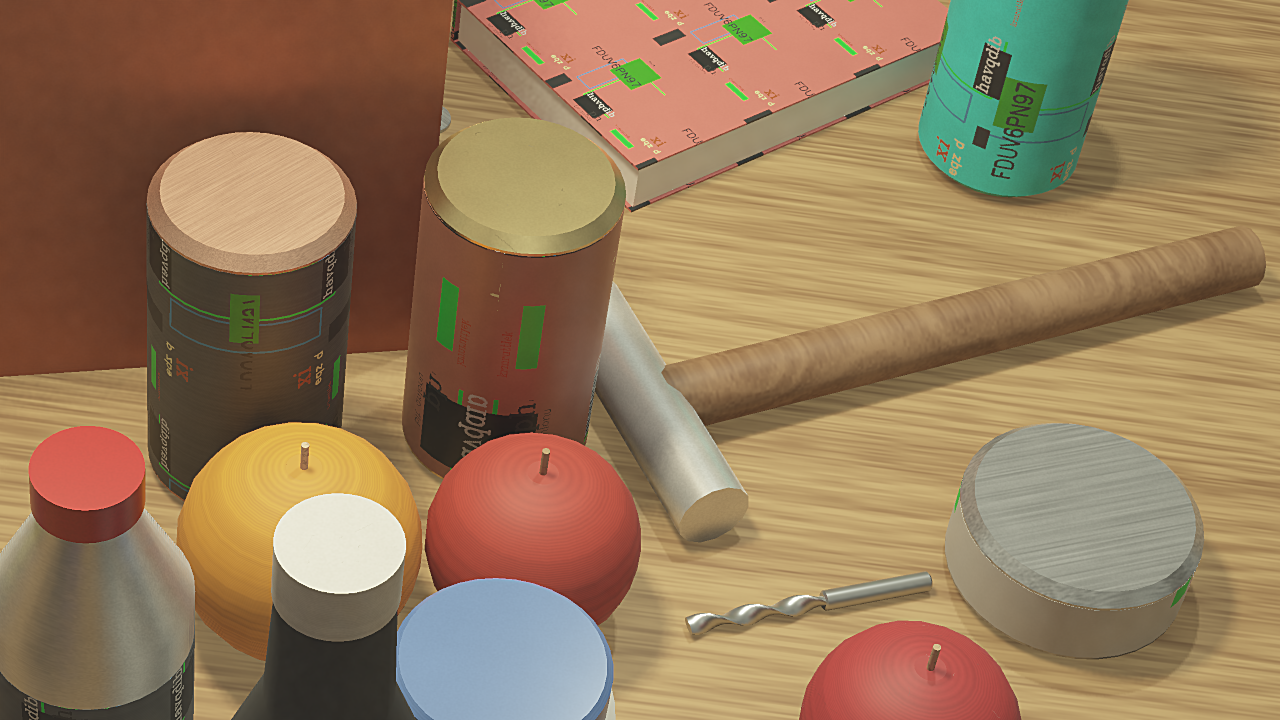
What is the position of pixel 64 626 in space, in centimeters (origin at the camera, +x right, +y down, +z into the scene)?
(-15.3, 7.1, 71.7)

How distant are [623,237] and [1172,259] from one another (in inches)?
8.30

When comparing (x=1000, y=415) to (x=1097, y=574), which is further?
(x=1000, y=415)

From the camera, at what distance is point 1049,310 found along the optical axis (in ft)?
3.32

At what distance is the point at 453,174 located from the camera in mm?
871

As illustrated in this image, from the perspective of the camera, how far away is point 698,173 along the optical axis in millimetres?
1068

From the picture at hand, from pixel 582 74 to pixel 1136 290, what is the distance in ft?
0.77

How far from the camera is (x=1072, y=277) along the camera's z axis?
3.346ft

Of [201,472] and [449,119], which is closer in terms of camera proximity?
[201,472]

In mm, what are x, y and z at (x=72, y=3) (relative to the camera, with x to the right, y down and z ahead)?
(-177, -111, 841)

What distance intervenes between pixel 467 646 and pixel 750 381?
25.0cm

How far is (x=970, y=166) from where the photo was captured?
42.28 inches

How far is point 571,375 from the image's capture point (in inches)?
35.63

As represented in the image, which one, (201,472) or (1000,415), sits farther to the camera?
(1000,415)

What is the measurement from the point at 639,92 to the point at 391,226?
168 mm

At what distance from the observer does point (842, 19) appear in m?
1.12

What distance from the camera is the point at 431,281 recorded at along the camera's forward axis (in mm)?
883
